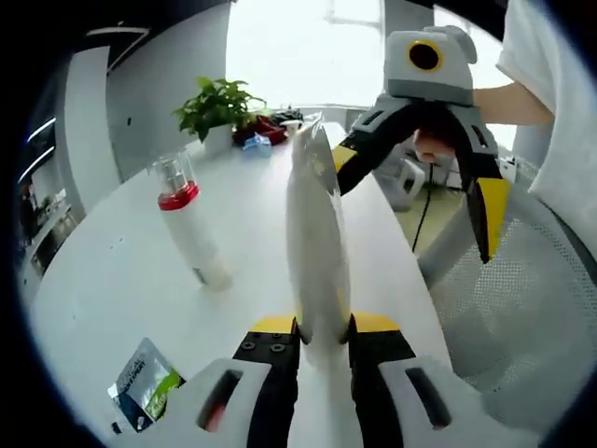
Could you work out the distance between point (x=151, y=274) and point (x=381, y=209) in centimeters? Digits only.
42.4
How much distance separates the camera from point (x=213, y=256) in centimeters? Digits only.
19.7
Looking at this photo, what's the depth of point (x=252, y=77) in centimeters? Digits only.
156.8
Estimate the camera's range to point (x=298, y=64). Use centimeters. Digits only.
152.8
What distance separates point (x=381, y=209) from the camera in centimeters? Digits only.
36.7
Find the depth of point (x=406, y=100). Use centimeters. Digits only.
13.3
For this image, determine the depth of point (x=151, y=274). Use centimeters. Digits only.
22.1
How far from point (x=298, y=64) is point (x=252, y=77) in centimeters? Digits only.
50.7
